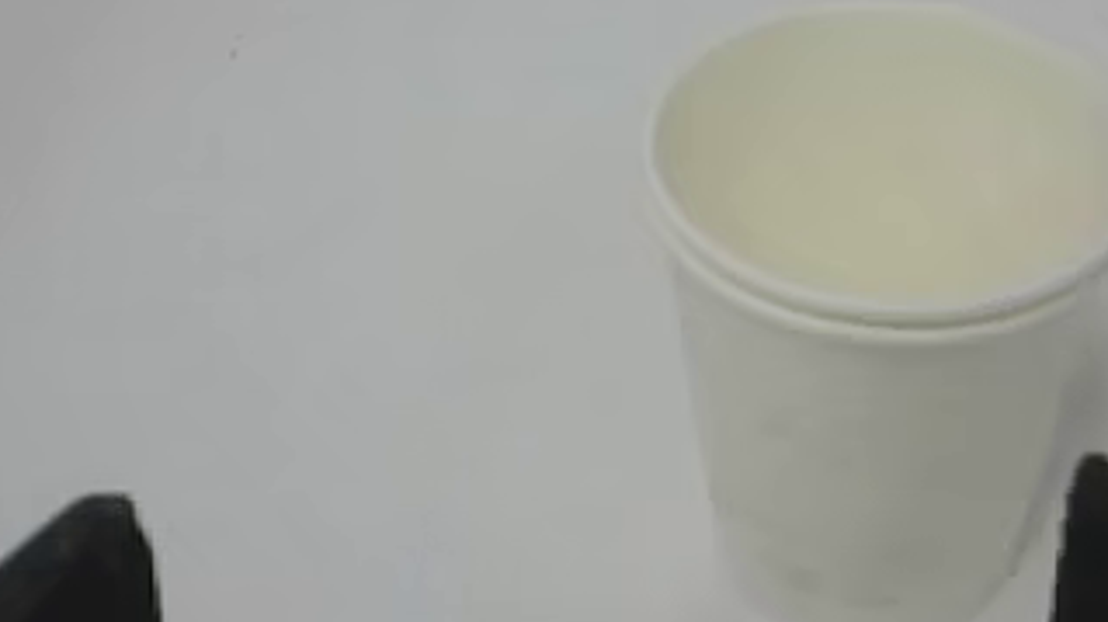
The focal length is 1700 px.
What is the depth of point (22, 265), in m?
0.371
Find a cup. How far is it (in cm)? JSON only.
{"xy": [894, 317], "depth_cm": 22.6}
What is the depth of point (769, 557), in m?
0.275
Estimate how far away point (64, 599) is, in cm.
10.0
